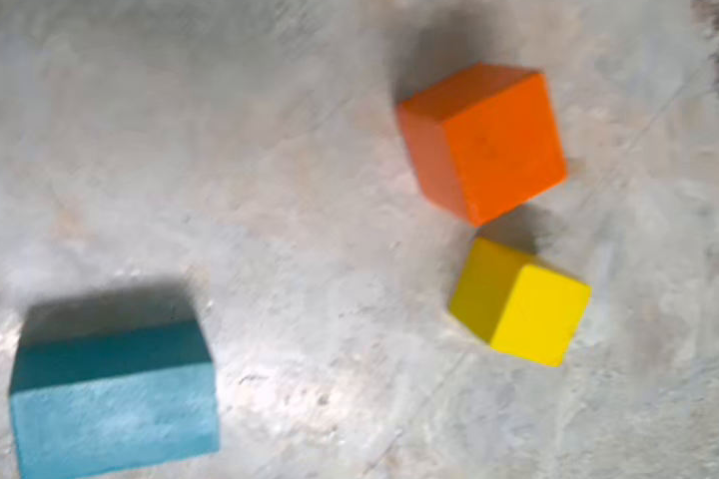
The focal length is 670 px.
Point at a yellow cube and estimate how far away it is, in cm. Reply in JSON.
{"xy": [520, 301], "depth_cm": 18.6}
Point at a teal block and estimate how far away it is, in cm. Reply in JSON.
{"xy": [113, 406], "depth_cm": 16.5}
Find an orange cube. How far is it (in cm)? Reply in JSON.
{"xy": [482, 142], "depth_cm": 16.6}
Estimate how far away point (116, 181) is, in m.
0.176
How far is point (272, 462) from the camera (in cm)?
20.8
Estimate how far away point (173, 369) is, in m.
0.166
